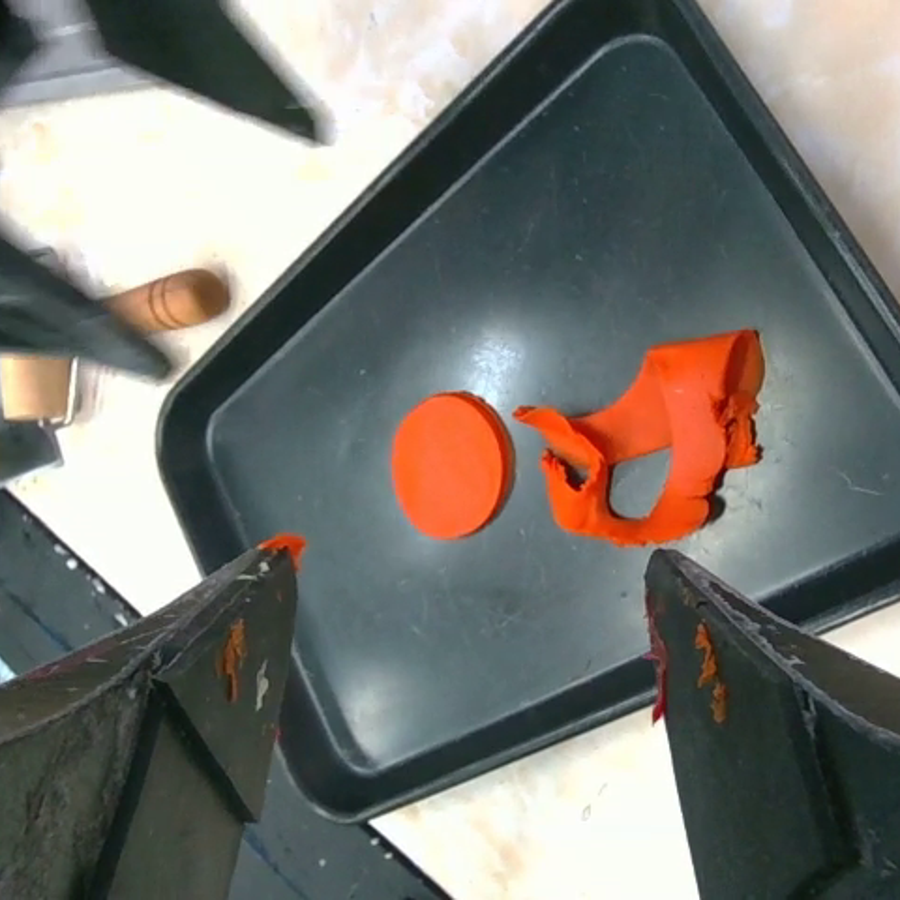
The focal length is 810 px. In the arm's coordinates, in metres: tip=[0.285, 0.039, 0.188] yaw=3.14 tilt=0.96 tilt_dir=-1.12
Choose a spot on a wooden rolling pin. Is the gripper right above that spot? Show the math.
Wooden rolling pin: at (184, 299)
Spot straight below the gripper: (728, 496)
Gap right in the image: about -0.275 m
Gap up in the image: about 0.091 m
Image right, in the arm's axes = (cos(yaw), sin(yaw)) = (cos(3.14), sin(3.14)) = (-1.000, 0.002)
Image up, in the arm's axes = (-sin(yaw), cos(yaw)) = (-0.002, -1.000)
Move = gap right * image right + gap up * image up = -0.275 * (-1.000, 0.002) + 0.091 * (-0.002, -1.000) = (0.275, -0.092) m
New position = tip + move = (0.285, 0.039) + (0.275, -0.092) = (0.560, -0.053) m
Distance to move = sqrt(0.275^2 + (-0.092)^2) = 0.290 m
Lined up (within 0.02 m)? 0.290 >= 0.02, so no
